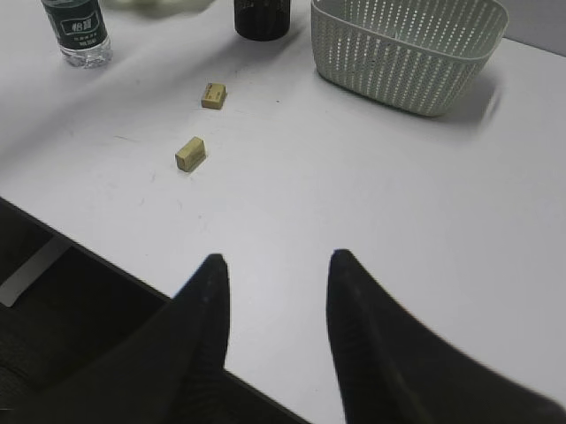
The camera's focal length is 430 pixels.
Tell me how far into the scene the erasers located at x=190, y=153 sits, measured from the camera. It's about 0.433 meters away.
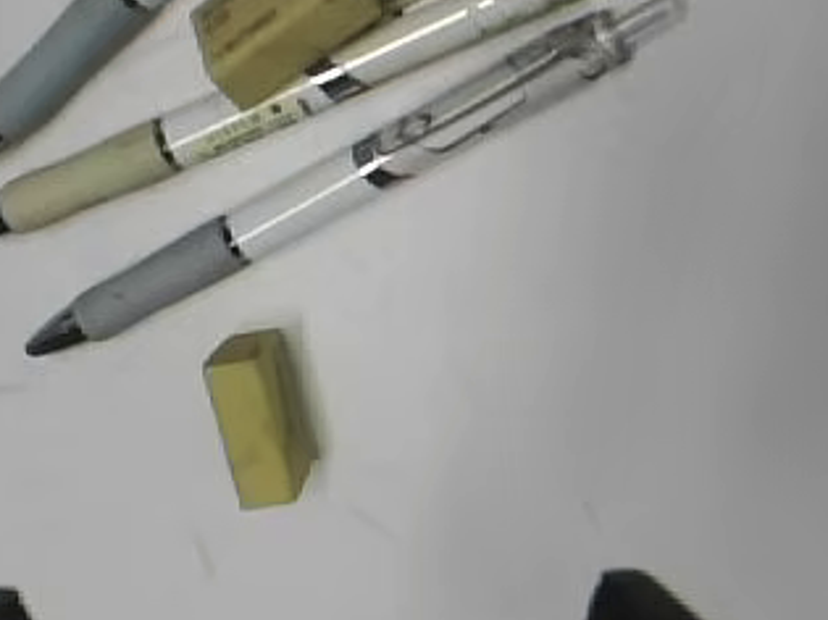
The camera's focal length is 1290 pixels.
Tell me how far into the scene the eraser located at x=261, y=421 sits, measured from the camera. It's about 0.256 meters away.
